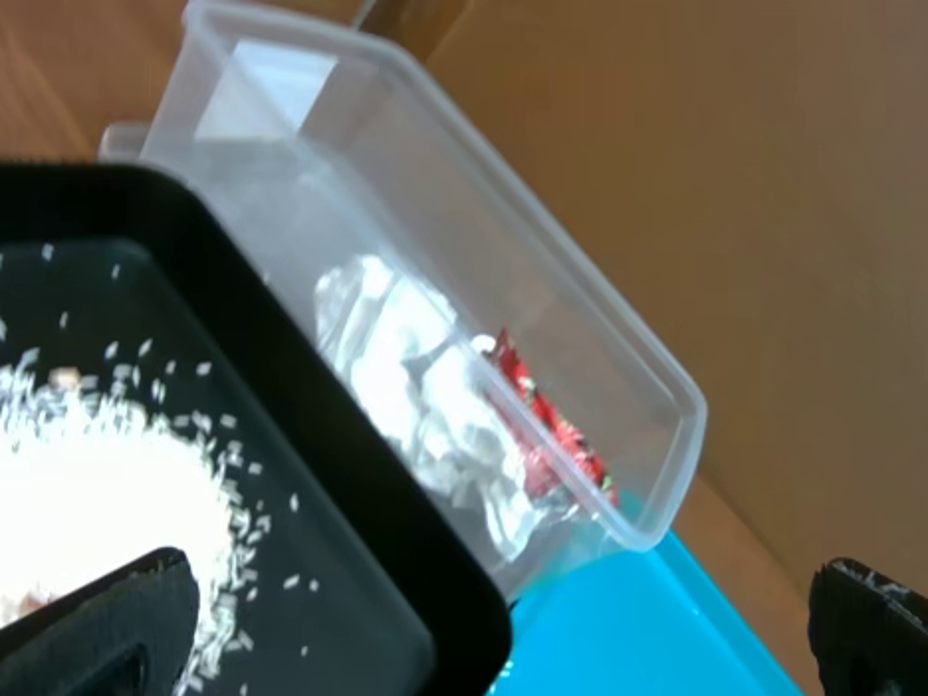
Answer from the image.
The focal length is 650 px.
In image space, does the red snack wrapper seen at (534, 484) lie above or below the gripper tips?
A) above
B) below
A) above
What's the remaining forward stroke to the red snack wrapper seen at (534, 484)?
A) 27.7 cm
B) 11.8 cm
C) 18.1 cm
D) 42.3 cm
C) 18.1 cm
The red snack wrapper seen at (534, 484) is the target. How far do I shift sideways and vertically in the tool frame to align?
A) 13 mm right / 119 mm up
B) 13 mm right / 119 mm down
B) 13 mm right / 119 mm down
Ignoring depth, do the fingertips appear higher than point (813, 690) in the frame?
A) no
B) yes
B) yes
